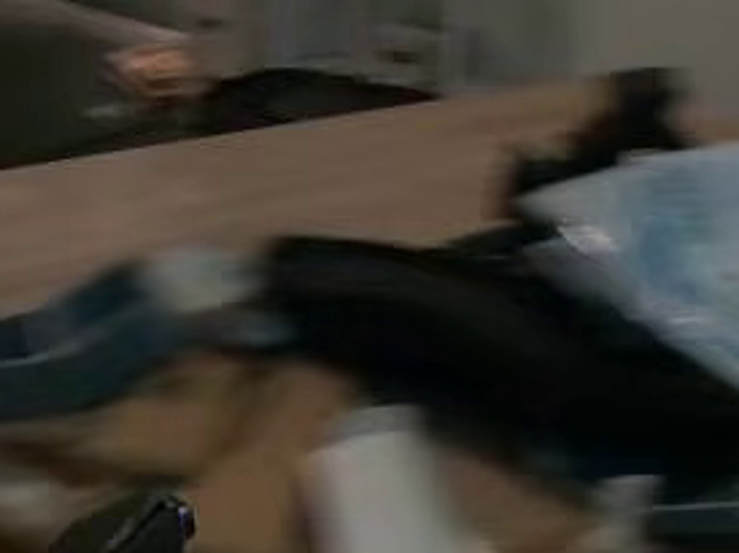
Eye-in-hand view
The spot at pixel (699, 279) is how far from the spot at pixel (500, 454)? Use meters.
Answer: 0.094 m
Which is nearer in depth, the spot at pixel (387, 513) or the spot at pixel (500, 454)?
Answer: the spot at pixel (387, 513)
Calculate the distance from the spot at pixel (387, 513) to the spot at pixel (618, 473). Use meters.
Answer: 0.083 m
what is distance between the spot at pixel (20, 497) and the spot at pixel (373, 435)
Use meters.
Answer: 0.112 m
